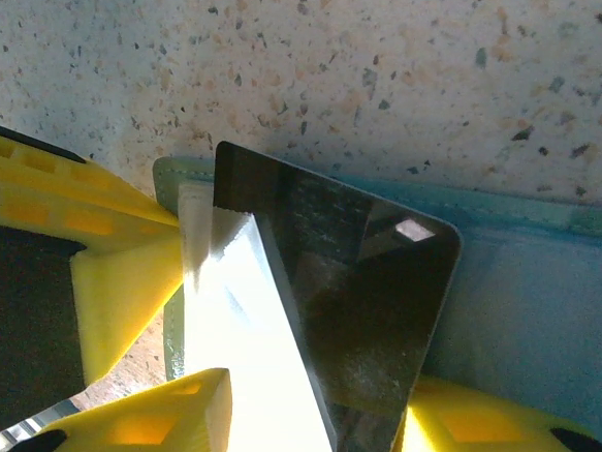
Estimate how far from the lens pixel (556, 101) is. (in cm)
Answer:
6.8 centimeters
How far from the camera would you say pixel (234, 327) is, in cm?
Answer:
10.0 centimeters
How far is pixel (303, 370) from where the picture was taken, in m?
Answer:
0.090 meters
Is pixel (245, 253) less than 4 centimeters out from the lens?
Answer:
no
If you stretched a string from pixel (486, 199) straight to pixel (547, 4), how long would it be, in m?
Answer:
0.033 meters
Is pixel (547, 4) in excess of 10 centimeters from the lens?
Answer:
no
